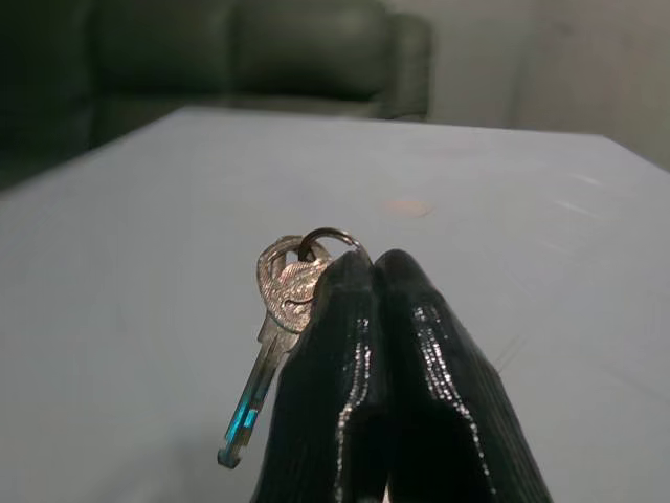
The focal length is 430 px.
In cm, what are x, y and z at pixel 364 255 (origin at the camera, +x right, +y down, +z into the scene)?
(0.6, 0.1, 9.6)

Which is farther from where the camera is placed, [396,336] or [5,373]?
[5,373]

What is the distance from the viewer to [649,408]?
0.206 metres

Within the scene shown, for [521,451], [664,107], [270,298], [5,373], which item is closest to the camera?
[521,451]

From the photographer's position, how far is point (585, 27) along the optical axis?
1000 mm

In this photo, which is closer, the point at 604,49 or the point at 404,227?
the point at 404,227

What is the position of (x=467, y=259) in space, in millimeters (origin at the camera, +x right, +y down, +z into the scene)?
(99, 7, 319)

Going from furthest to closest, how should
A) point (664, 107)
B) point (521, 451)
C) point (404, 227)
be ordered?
1. point (664, 107)
2. point (404, 227)
3. point (521, 451)

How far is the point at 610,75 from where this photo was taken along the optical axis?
0.907 m

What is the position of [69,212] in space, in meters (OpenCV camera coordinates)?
(-0.225, -0.032, 0.353)

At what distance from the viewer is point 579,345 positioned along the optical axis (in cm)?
24.2

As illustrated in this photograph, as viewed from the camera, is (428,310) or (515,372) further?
(515,372)

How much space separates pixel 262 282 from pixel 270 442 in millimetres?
51

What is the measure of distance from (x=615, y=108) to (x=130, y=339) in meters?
1.030

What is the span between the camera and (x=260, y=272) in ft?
0.359

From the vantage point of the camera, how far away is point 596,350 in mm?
239

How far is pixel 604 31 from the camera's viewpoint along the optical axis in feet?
3.074

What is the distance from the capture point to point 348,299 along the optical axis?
72mm

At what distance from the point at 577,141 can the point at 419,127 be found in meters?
0.307

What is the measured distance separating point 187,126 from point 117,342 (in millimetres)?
705

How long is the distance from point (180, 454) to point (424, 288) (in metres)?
0.142

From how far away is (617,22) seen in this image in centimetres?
90.0

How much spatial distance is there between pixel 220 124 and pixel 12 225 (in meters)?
0.586
